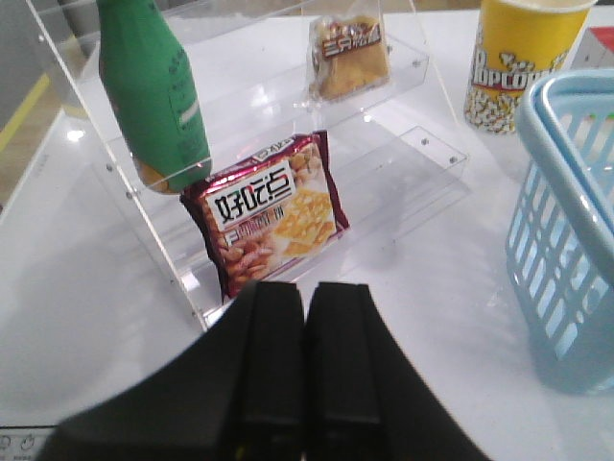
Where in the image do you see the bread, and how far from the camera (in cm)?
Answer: x=350, y=58, 46.3 cm
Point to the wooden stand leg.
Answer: The camera can't see the wooden stand leg from here.
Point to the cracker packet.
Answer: x=271, y=212
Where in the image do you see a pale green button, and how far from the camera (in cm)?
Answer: I don't see any pale green button in this image.
